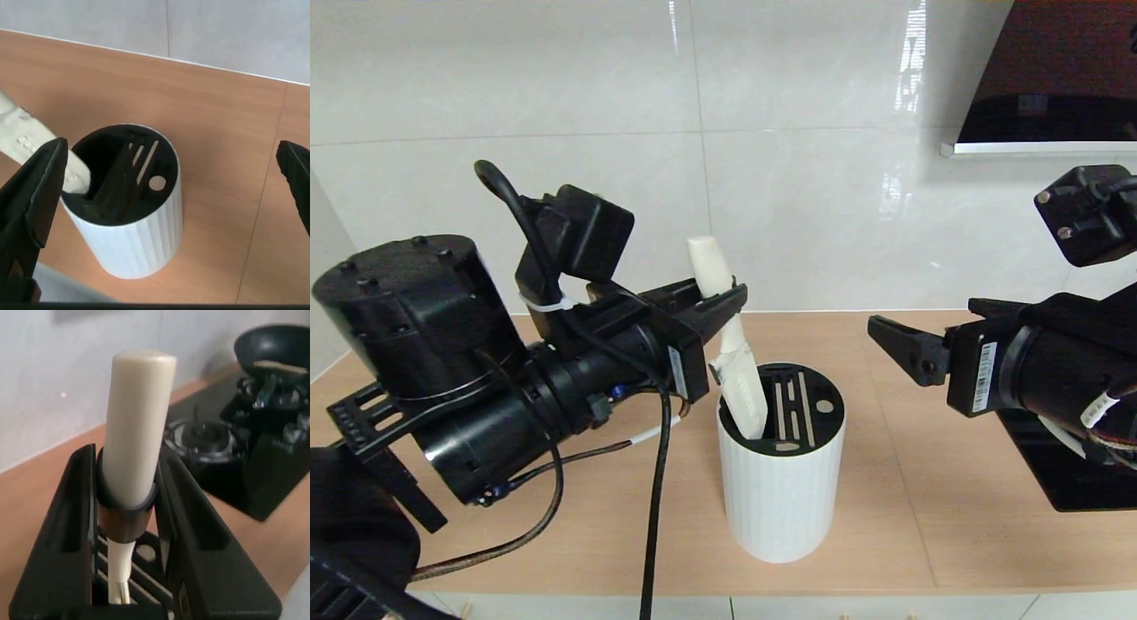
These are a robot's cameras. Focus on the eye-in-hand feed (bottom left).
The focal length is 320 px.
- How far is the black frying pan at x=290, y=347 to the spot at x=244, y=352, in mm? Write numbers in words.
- one hundred eighty-four millimetres
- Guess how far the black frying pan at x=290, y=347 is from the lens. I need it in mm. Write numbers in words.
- one thousand one hundred five millimetres
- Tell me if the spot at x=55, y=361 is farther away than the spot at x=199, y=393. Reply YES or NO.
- NO
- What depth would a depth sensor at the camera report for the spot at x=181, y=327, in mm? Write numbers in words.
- one thousand three millimetres
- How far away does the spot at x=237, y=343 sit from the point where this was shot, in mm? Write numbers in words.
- nine hundred eighty-eight millimetres
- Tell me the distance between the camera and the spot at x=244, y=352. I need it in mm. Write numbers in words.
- one thousand twenty-three millimetres
